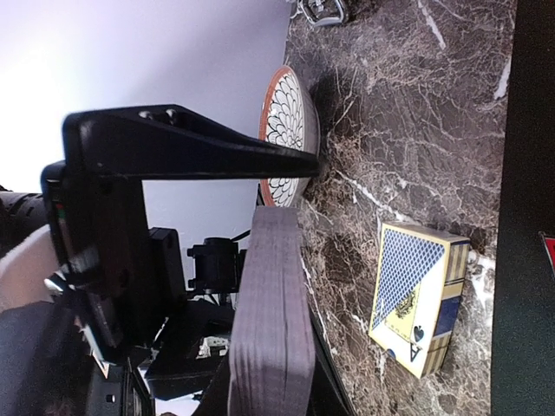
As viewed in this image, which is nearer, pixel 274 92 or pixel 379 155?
pixel 379 155

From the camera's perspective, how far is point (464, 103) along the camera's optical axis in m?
0.141

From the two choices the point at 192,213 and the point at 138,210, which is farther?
the point at 192,213

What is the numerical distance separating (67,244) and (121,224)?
23 millimetres

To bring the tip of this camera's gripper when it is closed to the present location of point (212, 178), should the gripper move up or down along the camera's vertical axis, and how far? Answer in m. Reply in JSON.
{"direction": "up", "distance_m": 0.061}

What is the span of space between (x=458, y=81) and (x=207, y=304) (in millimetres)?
206

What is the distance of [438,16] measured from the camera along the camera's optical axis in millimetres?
147

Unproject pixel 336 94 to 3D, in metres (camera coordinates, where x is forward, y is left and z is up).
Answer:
(0.298, -0.072, 0.122)

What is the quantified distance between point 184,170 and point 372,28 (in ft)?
0.768

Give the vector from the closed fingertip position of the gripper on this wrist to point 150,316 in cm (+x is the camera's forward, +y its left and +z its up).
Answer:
(4.6, 6.2, -0.4)

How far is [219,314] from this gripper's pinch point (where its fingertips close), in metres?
0.077

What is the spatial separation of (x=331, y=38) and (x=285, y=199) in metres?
0.223

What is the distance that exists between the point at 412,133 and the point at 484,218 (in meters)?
0.084

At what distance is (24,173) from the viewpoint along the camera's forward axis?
0.487m

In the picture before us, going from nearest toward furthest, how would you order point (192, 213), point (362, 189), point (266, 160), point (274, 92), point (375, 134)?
point (266, 160), point (375, 134), point (362, 189), point (274, 92), point (192, 213)

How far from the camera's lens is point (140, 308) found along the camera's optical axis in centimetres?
12.9

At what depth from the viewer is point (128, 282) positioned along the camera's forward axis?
0.112 m

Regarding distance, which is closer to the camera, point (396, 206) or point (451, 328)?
point (451, 328)

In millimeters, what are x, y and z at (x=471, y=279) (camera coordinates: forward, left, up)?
(140, -116, -41)

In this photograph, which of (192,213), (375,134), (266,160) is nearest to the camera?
(266,160)

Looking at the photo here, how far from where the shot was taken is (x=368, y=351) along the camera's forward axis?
0.783ft

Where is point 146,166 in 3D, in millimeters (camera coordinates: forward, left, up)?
(85, 37, 13)

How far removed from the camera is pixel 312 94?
1.183 feet

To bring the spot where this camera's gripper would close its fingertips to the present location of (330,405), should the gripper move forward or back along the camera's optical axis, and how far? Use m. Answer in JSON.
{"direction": "back", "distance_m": 0.032}

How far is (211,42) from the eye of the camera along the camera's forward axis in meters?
0.465

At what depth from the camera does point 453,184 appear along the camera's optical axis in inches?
6.11

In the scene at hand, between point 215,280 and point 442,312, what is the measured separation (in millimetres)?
333
